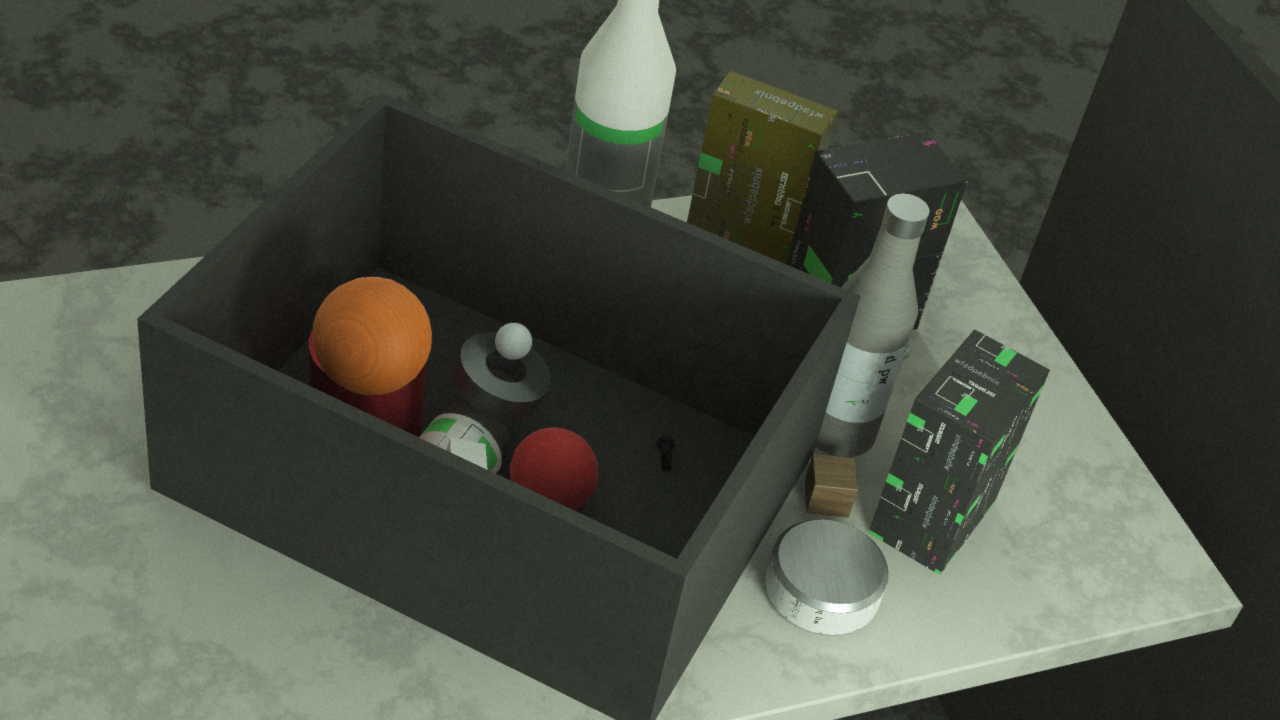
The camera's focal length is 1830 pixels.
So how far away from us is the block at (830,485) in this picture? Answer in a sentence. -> By my estimate, the block at (830,485) is 1.36 m from the camera.
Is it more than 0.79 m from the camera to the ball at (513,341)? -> Yes
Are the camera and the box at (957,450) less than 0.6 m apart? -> No
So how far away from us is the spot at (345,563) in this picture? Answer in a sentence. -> In camera coordinates, the spot at (345,563) has a depth of 1.26 m.
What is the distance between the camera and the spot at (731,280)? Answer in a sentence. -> The spot at (731,280) has a depth from the camera of 1.34 m.
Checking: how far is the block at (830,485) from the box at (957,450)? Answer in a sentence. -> Measured in 3D, the distance from the block at (830,485) to the box at (957,450) is 0.12 m.
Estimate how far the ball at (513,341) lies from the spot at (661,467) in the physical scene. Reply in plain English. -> Straight-line distance, the spot at (661,467) to the ball at (513,341): 0.16 m.
